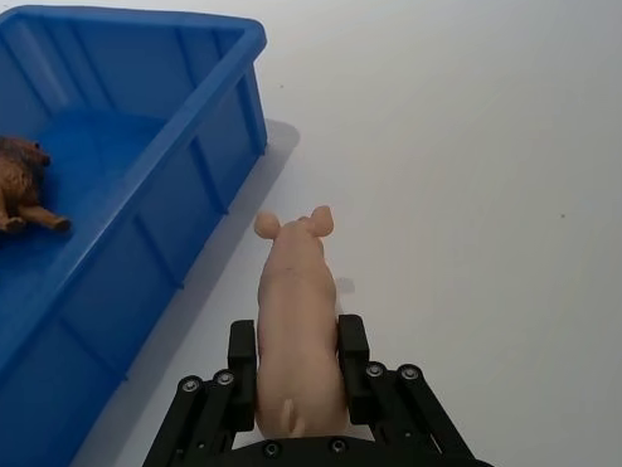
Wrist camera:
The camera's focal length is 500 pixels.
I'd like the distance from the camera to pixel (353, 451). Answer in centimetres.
Pixel (353, 451) sits about 11.2 centimetres away.

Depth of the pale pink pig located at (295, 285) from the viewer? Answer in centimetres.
16.9 centimetres.

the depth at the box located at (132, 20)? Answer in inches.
It's 10.3 inches away.

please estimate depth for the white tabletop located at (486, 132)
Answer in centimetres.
28.2 centimetres.

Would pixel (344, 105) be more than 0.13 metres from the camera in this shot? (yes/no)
Yes

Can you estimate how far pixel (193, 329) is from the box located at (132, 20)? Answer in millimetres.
Roughly 171 millimetres in a straight line.

